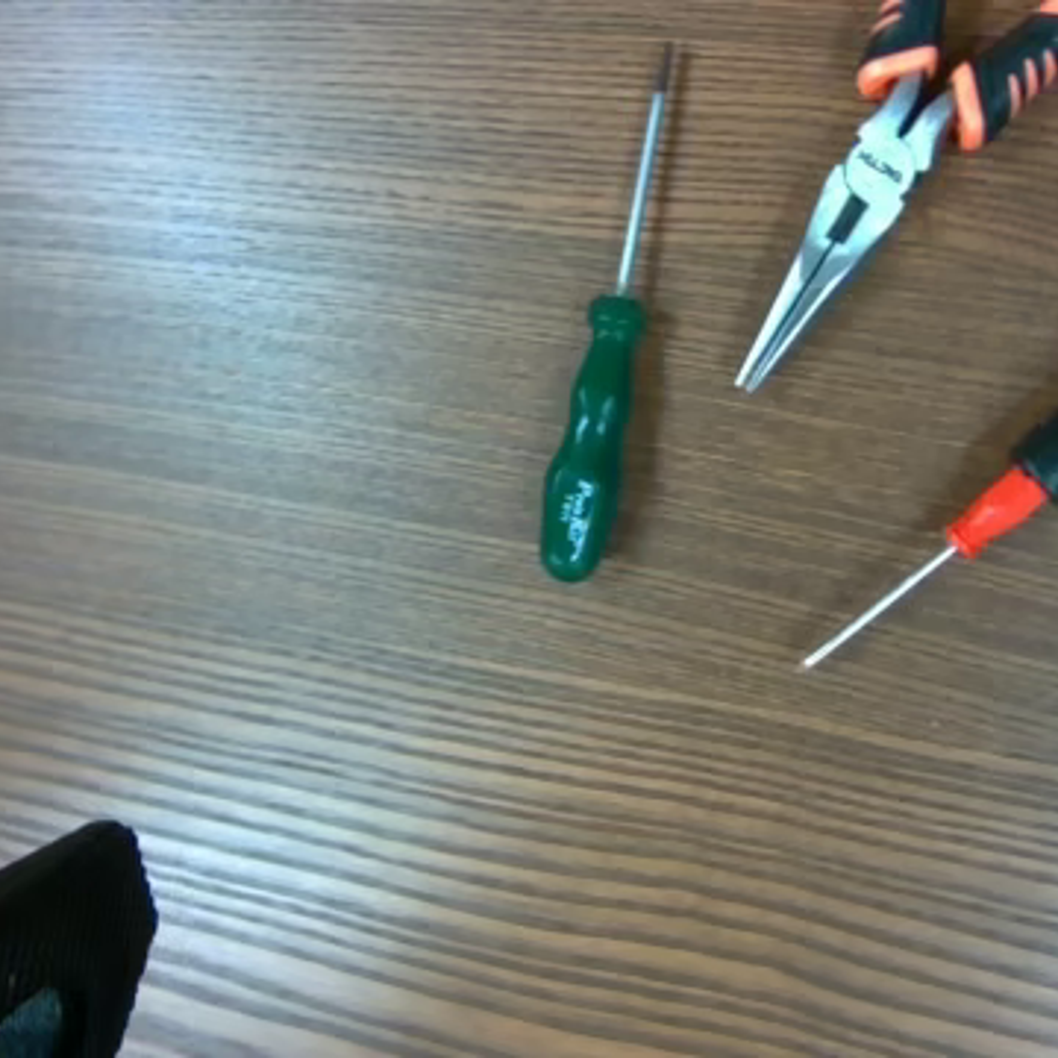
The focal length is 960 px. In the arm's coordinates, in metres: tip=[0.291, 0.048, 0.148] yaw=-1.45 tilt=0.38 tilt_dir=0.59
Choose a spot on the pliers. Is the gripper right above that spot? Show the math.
Pliers: pixel (991, 83)
Spot straight below the gripper: (720, 603)
Offset right in the image ≈ 0.060 m
Offset up in the image ≈ 0.124 m
Image right, in the arm's axes = (cos(yaw), sin(yaw)) = (cos(-1.45), sin(-1.45)) = (0.121, -0.993)
Image up, in the arm's axes = (-sin(yaw), cos(yaw)) = (0.993, 0.121)
Move = offset right · image right + offset up · image up = 0.060 · (0.121, -0.993) + 0.124 · (0.993, 0.121) = (0.130, -0.045) m
Goal = tip + move = (0.291, 0.048) + (0.130, -0.045) = (0.421, 0.003) m
Distance to move = √(0.130² + (-0.045)²) = 0.138 m
Lined up (within 0.02 m)? 0.138 ≥ 0.02, so no
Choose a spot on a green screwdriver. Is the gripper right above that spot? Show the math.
Green screwdriver: pixel (589, 465)
Spot straight below the gripper: (720, 603)
Offset right in the image ≈ -0.033 m
Offset up in the image ≈ 0.036 m
Image right, in the arm's axes = (cos(yaw), sin(yaw)) = (cos(-1.45), sin(-1.45)) = (0.121, -0.993)
Image up, in the arm's axes = (-sin(yaw), cos(yaw)) = (0.993, 0.121)
Move = offset right · image right + offset up · image up = -0.033 · (0.121, -0.993) + 0.036 · (0.993, 0.121) = (0.032, 0.037) m
Goal = tip + move = (0.291, 0.048) + (0.032, 0.037) = (0.323, 0.085) m
Distance to move = √(0.032² + 0.037²) = 0.049 m
Lined up (within 0.02 m)? 0.049 ≥ 0.02, so no
